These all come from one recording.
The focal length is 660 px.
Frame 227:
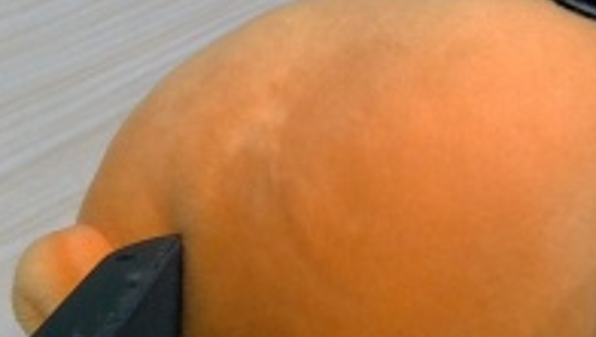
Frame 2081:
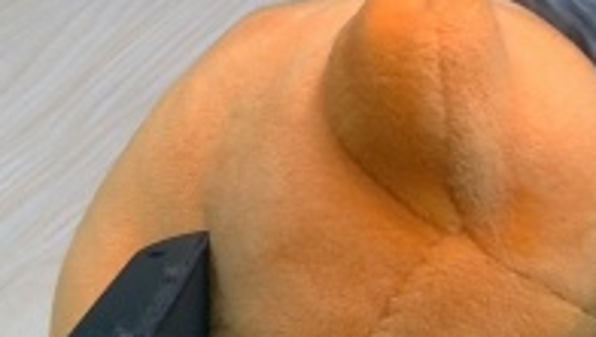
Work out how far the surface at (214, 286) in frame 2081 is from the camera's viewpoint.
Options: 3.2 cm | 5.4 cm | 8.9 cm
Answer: 8.9 cm
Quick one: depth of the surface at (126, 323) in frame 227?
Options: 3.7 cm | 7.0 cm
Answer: 7.0 cm
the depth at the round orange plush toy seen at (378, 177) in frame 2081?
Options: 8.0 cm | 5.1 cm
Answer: 8.0 cm
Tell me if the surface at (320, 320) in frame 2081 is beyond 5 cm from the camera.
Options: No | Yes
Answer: Yes
